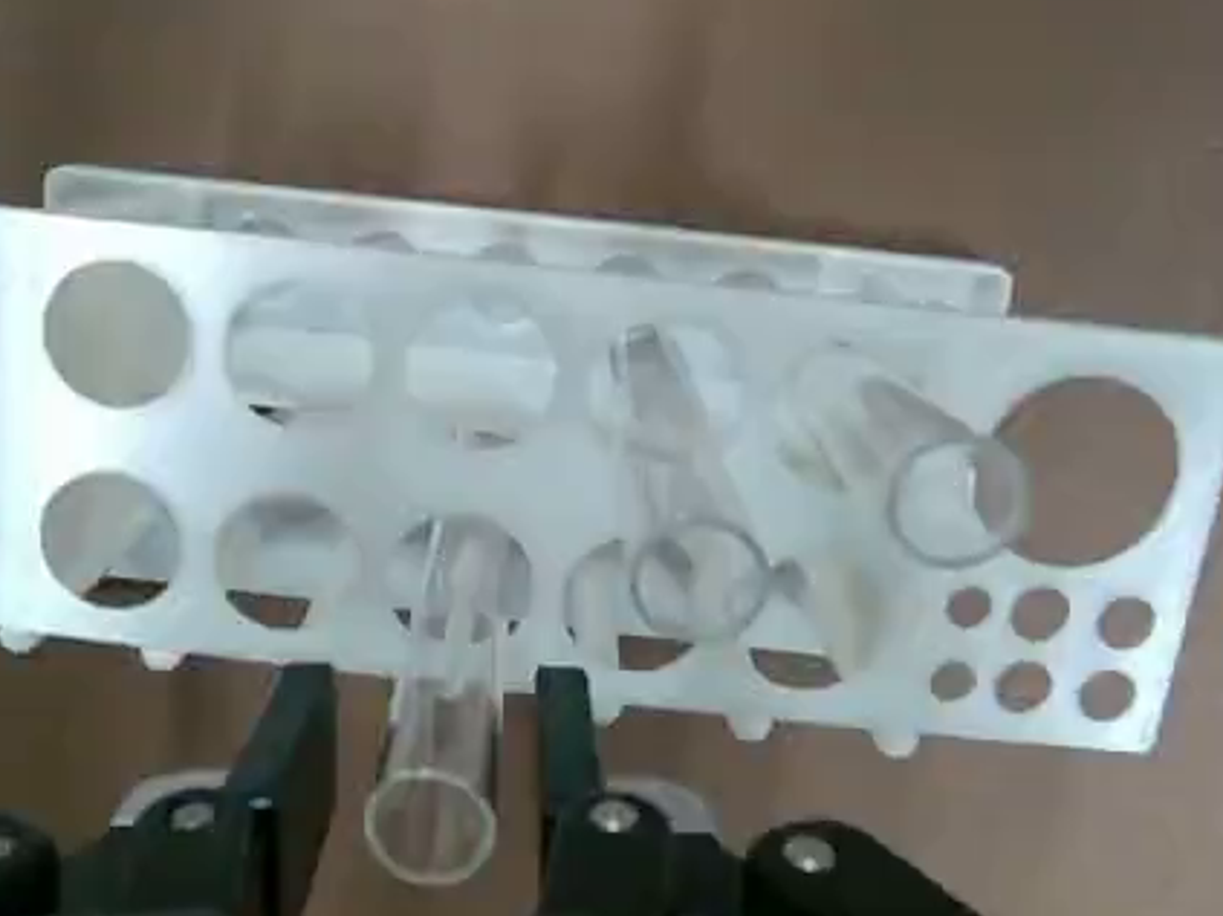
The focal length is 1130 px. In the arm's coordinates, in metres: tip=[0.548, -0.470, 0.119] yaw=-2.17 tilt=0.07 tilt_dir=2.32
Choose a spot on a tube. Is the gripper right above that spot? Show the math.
Tube: pixel (446, 729)
Spot straight below the gripper: (437, 725)
Offset right in the image: about 0.002 m
Offset up in the image: about 0.009 m
Image right, in the arm's axes = (cos(yaw), sin(yaw)) = (cos(-2.17), sin(-2.17)) = (-0.564, -0.826)
Image up, in the arm's axes = (-sin(yaw), cos(yaw)) = (0.826, -0.564)
Move = offset right * image right + offset up * image up = 0.002 * (-0.564, -0.826) + 0.009 * (0.826, -0.564) = (0.006, -0.007) m
New position = tip + move = (0.548, -0.470) + (0.006, -0.007) = (0.554, -0.477) m
Length of the move = sqrt(0.006^2 + (-0.007)^2) = 0.009 m
Lined up (within 0.02 m)? 0.009 < 0.02, so yes
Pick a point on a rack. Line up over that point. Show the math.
Rack: pixel (521, 466)
Spot straight below the gripper: (437, 725)
Offset right in the image: about 0.011 m
Offset up in the image: about 0.032 m
Image right, in the arm's axes = (cos(yaw), sin(yaw)) = (cos(-2.17), sin(-2.17)) = (-0.564, -0.826)
Image up, in the arm's axes = (-sin(yaw), cos(yaw)) = (0.826, -0.564)
Move = offset right * image right + offset up * image up = 0.011 * (-0.564, -0.826) + 0.032 * (0.826, -0.564) = (0.020, -0.027) m
New position = tip + move = (0.548, -0.470) + (0.020, -0.027) = (0.568, -0.497) m
Length of the move = sqrt(0.020^2 + (-0.027)^2) = 0.034 m
Lined up to begin with (within 0.02 m)? 0.034 >= 0.02, so no
